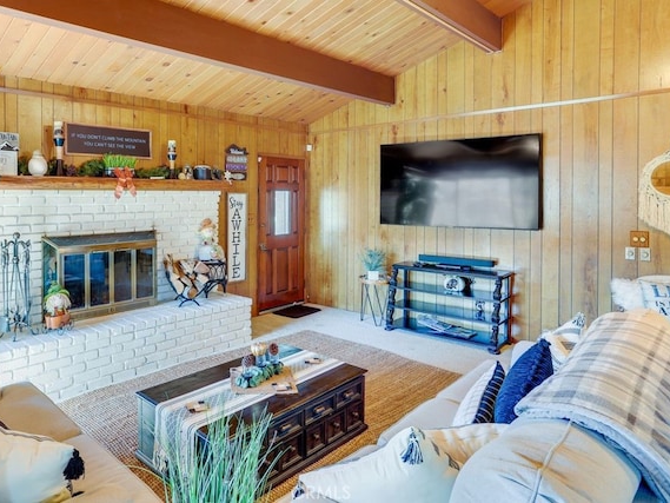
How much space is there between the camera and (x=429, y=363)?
4.37m

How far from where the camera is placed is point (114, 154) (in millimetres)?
4489

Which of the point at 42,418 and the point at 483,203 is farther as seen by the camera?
the point at 483,203

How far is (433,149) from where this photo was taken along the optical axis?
209 inches

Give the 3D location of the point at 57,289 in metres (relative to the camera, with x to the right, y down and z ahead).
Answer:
(-2.19, 0.30, 3.80)

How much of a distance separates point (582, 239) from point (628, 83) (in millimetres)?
1386

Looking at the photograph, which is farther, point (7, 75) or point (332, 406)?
point (7, 75)

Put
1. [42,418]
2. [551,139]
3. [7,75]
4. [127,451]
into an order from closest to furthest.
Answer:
[42,418]
[127,451]
[7,75]
[551,139]

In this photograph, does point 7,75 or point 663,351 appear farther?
point 7,75

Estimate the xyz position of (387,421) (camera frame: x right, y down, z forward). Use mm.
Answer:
(347, 1112, 3208)

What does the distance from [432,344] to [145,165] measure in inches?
132

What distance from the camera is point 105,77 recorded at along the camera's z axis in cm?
416

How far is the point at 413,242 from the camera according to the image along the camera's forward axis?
18.6ft

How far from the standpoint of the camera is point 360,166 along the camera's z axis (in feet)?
19.8

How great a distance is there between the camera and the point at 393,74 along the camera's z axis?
5.57 metres

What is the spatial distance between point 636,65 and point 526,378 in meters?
3.72

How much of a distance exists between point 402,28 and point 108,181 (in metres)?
2.99

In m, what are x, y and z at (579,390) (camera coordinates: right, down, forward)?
(0.57, 0.33, 1.16)

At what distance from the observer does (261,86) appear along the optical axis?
505 centimetres

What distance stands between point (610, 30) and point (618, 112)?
718 mm

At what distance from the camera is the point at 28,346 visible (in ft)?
11.3

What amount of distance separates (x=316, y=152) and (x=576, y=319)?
457 centimetres

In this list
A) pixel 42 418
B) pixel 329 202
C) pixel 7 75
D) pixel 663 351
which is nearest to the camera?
pixel 663 351
